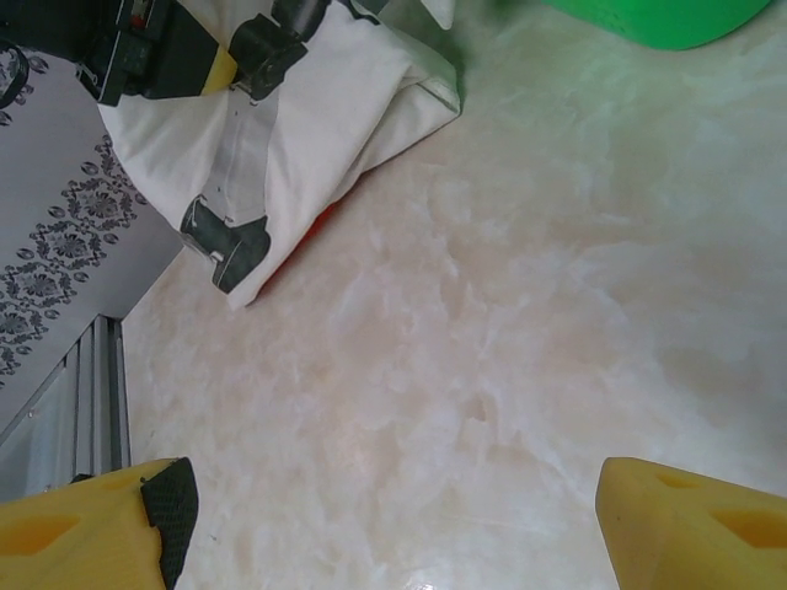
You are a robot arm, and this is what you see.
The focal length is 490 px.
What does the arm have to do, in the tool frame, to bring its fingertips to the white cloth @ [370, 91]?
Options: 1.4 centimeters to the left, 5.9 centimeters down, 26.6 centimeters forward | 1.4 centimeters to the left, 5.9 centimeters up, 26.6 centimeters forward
1.4 centimeters to the left, 5.9 centimeters up, 26.6 centimeters forward
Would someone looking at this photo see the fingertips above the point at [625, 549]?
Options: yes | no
yes
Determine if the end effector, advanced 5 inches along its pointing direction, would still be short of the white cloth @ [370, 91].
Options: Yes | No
Yes
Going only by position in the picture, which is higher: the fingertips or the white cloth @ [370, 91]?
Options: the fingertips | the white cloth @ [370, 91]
the white cloth @ [370, 91]
